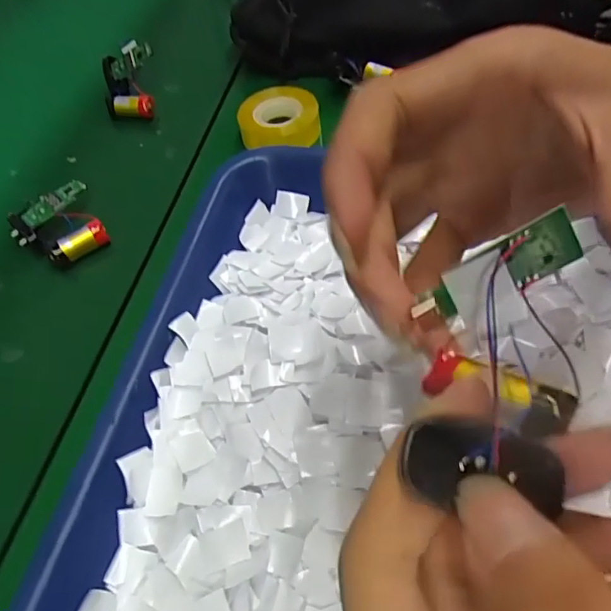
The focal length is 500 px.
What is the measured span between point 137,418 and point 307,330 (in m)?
0.085

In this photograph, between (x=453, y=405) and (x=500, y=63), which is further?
(x=500, y=63)

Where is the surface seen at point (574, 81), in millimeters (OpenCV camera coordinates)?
(73, -61, 137)

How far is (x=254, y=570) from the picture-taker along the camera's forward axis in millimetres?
194

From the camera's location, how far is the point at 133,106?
1.292 ft

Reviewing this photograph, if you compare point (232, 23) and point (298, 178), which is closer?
point (298, 178)

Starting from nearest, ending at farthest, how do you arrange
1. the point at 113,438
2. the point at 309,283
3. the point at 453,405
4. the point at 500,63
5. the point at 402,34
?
the point at 453,405, the point at 500,63, the point at 113,438, the point at 309,283, the point at 402,34

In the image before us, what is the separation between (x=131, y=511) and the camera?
0.680 feet

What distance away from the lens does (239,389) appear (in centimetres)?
22.6

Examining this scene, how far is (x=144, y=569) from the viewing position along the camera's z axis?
0.657ft

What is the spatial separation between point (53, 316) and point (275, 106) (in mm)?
211

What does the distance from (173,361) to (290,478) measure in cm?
7.9

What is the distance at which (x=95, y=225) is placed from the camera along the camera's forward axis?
1.039 feet

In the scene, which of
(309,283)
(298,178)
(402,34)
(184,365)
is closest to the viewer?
(184,365)

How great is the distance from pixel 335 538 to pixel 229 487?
0.048m

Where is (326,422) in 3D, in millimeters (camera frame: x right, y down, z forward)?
(9, 49, 212)

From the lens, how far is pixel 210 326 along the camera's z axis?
10.07 inches

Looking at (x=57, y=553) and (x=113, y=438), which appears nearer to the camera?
(x=57, y=553)

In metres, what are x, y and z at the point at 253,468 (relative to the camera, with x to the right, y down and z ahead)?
(-0.022, 0.068, 0.210)

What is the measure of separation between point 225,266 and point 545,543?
8.75 inches

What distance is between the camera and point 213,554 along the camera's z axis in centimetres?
20.3

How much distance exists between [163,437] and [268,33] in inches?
12.85

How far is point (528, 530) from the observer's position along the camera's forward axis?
87 mm
